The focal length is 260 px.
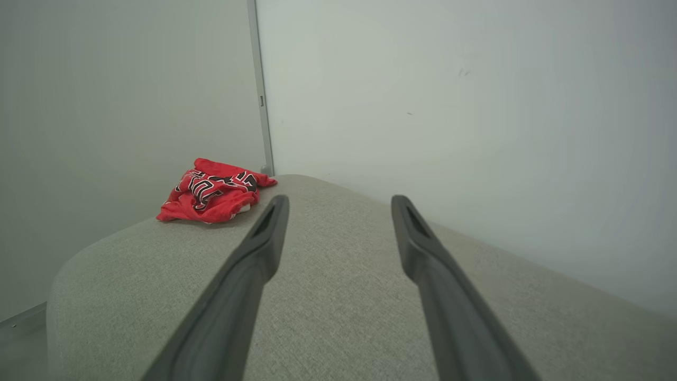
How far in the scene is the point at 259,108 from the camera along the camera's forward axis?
3.199 ft

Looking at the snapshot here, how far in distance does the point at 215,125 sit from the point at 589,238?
3.310 ft

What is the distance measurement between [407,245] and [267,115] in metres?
1.018

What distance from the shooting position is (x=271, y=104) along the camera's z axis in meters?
0.978

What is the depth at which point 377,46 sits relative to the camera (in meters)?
0.610

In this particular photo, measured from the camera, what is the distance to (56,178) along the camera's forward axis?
1.991 feet

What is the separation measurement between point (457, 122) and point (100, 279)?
0.664m

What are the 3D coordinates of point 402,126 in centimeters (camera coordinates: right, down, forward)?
(15.6, -14.7, 62.4)

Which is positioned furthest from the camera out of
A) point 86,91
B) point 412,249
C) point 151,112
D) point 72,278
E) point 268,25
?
point 268,25

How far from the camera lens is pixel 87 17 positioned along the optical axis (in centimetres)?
56.6

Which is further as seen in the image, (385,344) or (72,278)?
(72,278)

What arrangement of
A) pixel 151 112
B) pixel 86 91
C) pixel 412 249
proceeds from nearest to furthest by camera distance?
pixel 412 249 < pixel 86 91 < pixel 151 112

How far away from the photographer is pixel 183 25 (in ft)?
2.346

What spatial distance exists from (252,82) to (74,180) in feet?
1.946

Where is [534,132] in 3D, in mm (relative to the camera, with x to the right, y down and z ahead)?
(348, -97, 448)

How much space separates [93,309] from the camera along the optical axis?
29.9cm

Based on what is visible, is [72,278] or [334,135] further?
[334,135]

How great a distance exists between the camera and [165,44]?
2.286 ft

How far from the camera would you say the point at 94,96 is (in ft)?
2.028

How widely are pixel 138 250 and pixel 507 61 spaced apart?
0.692m

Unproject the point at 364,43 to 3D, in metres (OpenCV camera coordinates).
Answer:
(0.064, -0.356, 0.632)

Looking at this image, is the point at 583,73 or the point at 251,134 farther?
the point at 251,134

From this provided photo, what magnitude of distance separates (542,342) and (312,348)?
0.230 meters
